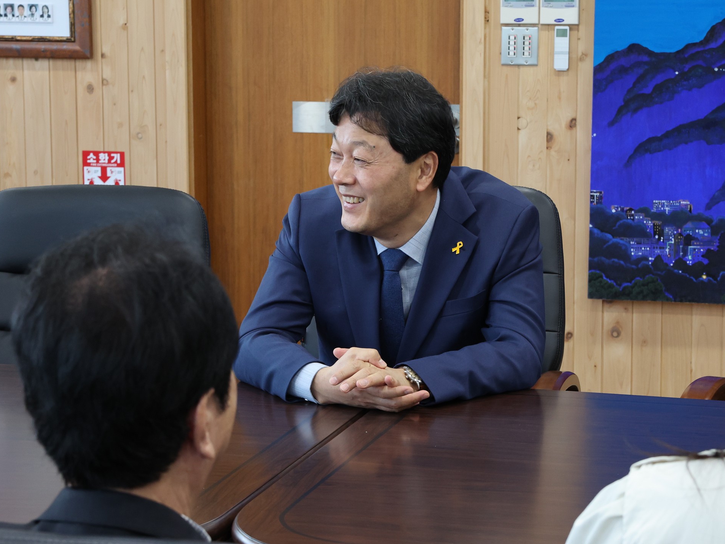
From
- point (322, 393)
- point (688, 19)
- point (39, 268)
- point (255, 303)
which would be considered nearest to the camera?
point (39, 268)

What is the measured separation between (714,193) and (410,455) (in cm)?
231

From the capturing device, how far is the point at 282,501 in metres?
1.29

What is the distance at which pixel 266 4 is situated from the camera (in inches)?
153

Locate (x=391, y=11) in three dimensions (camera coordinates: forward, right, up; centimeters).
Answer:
(379, 11, 97)

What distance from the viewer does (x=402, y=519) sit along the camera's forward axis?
1214 mm

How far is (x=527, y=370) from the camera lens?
188 cm

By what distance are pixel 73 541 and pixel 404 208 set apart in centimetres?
158

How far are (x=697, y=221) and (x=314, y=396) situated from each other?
2.10m

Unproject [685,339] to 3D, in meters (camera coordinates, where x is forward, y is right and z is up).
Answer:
(3.56, 1.15, -0.24)

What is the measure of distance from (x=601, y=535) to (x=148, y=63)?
10.9ft

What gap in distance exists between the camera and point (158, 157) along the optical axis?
390cm

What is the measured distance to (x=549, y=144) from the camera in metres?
3.55

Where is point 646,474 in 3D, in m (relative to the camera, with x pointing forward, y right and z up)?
(0.84, 0.24, -0.17)

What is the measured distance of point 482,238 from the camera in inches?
82.9

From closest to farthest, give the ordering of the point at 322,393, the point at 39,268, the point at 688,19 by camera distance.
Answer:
the point at 39,268 → the point at 322,393 → the point at 688,19

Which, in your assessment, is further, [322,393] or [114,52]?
[114,52]

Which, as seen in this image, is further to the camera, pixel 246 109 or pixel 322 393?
pixel 246 109

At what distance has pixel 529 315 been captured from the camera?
2.04 metres

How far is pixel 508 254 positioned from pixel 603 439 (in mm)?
637

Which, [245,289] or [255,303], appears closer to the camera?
[255,303]

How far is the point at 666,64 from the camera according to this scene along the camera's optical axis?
339 centimetres

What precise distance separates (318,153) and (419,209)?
1.84 meters
